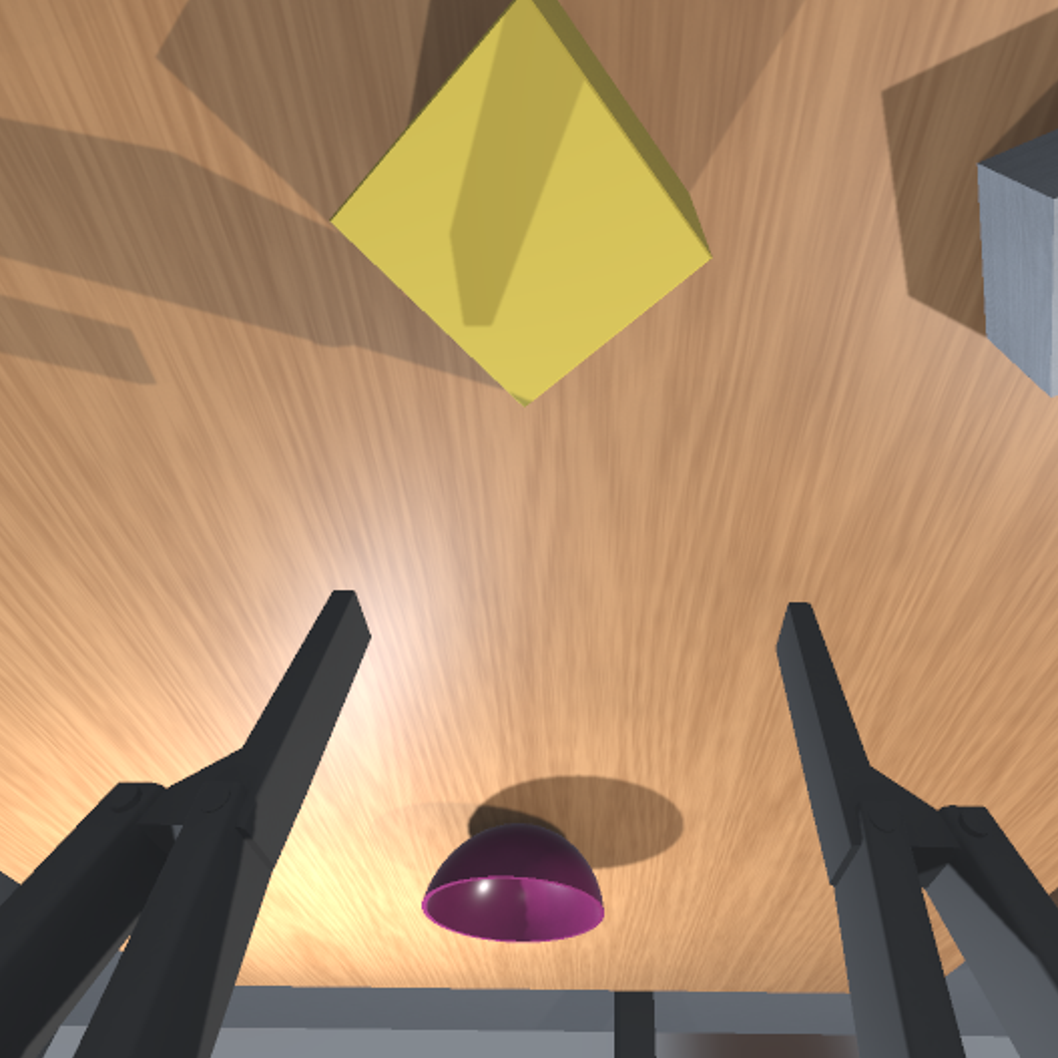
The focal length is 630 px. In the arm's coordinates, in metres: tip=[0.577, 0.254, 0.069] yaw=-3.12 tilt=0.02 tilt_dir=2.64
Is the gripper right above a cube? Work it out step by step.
Cube: pixel (526, 203)
Where the gripper would land: (585, 432)
Gap right in the picture: about -0.008 m
Gap up in the picture: about 0.082 m
Picture right, in the arm's axes = (cos(yaw), sin(yaw)) = (cos(-3.12), sin(-3.12)) = (-1.000, -0.022)
Picture up, in the arm's axes = (-sin(yaw), cos(yaw)) = (0.022, -1.000)
Move = gap right * picture right + gap up * picture up = -0.008 * (-1.000, -0.022) + 0.082 * (0.022, -1.000) = (0.010, -0.082) m
Target = tip + move = (0.577, 0.254) + (0.010, -0.082) = (0.587, 0.172) m
Distance to move = sqrt(0.010^2 + (-0.082)^2) = 0.083 m
Lined up (within 0.02 m)? 0.083 >= 0.02, so no
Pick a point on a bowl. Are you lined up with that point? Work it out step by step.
Bowl: pixel (514, 900)
Where the gripper would land: (585, 432)
Gap right in the picture: about -0.052 m
Gap up in the picture: about -0.359 m
Picture right, in the arm's axes = (cos(yaw), sin(yaw)) = (cos(-3.12), sin(-3.12)) = (-1.000, -0.022)
Picture up, in the arm's axes = (-sin(yaw), cos(yaw)) = (0.022, -1.000)
Move = gap right * picture right + gap up * picture up = -0.052 * (-1.000, -0.022) + (-0.359) * (0.022, -1.000) = (0.044, 0.360) m
Target = tip + move = (0.577, 0.254) + (0.044, 0.360) = (0.621, 0.614) m
Distance to move = sqrt(0.044^2 + 0.360^2) = 0.363 m
Lined up (within 0.02 m)? 0.363 >= 0.02, so no
